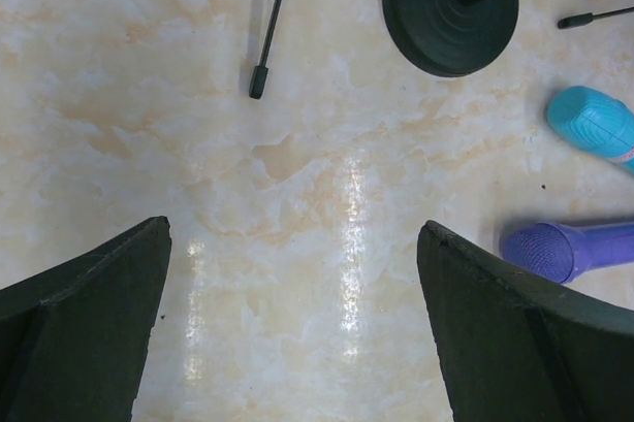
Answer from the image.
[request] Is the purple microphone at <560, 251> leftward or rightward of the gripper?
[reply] right
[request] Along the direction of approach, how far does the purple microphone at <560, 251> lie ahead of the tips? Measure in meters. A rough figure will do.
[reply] 0.08 meters
